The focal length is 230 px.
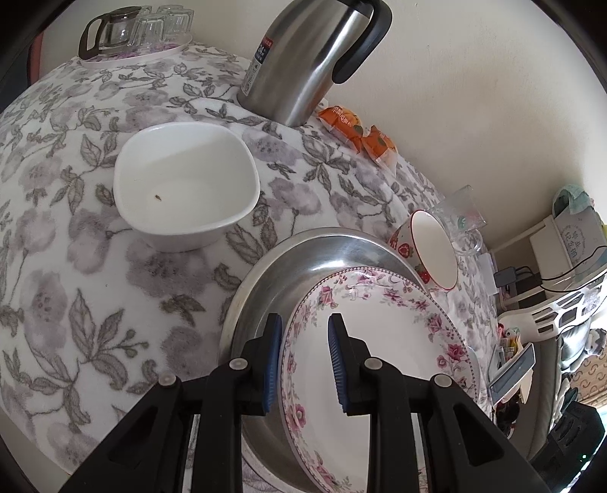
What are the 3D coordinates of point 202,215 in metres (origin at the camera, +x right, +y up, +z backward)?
(-0.093, 0.042, -0.199)

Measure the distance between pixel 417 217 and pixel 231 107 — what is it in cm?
29.6

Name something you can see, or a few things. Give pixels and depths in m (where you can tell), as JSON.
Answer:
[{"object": "wide steel basin", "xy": [311, 242], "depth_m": 0.178}, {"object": "strawberry-patterned bowl", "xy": [433, 254], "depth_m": 0.295}, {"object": "white square bowl", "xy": [186, 186], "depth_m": 0.200}, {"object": "steel thermos jug", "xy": [303, 57]}]

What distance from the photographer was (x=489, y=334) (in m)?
0.409

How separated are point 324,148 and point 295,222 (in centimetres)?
13.9

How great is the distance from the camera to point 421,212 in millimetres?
280

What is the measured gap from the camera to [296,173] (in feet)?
0.912

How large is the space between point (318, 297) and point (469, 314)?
406 millimetres

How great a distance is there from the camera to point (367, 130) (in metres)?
0.370

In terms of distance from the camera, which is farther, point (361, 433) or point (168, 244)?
point (168, 244)

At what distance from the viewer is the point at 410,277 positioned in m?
0.226

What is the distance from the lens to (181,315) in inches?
6.36

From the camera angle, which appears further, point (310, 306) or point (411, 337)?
point (411, 337)

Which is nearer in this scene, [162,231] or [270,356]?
[270,356]

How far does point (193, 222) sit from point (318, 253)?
11.5cm

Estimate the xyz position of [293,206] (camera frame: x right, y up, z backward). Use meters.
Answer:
(-0.010, 0.061, -0.255)

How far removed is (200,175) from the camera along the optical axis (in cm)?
20.5

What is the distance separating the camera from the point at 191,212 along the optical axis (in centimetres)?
19.5
